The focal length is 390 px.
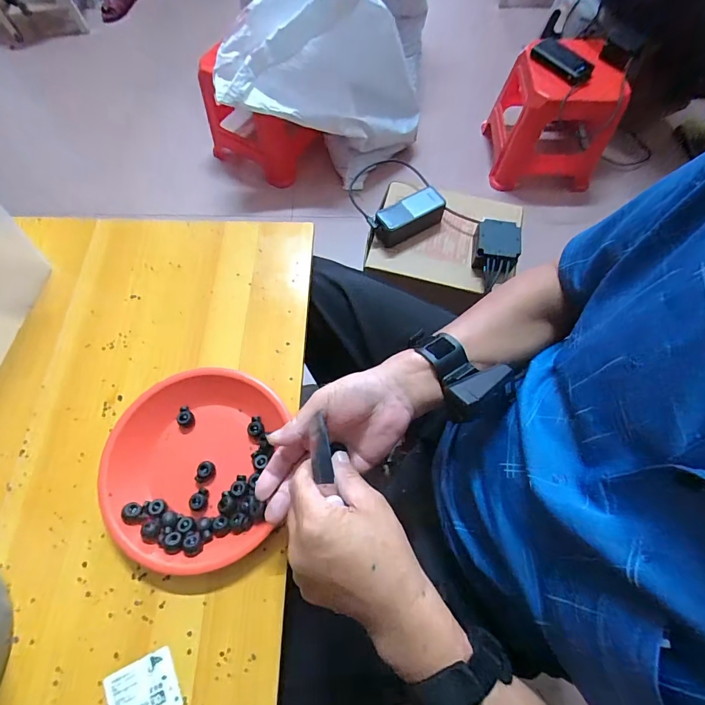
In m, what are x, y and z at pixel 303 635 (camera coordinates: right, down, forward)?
(-0.048, 0.280, 0.383)

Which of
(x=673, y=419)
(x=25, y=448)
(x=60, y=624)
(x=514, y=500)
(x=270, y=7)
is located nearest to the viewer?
(x=673, y=419)

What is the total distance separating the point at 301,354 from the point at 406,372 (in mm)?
157

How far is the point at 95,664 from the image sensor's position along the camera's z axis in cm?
35.1

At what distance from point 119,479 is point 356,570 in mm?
268

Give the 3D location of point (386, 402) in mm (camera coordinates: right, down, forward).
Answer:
(31, 44, 345)

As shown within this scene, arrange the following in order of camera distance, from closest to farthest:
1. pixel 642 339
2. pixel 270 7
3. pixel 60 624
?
pixel 642 339 → pixel 60 624 → pixel 270 7

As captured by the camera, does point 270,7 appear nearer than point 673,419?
No

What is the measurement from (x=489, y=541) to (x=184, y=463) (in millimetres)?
315

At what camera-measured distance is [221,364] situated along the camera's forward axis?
0.465 m

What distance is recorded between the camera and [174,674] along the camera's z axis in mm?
352

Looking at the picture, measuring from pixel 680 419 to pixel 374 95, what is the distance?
112.8cm

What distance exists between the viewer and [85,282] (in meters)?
0.500

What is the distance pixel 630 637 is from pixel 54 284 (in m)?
0.648

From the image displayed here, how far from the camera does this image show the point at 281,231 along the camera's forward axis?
53.4 cm

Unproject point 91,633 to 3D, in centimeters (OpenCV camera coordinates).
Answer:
(-24.2, 26.1, 36.0)

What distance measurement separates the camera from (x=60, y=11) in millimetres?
1250

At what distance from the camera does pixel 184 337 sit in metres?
0.475

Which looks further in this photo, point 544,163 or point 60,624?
point 544,163

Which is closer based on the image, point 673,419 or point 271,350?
point 673,419

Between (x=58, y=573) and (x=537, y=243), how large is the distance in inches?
47.40

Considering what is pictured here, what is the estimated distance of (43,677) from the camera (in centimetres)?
34.9

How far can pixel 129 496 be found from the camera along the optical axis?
389 millimetres
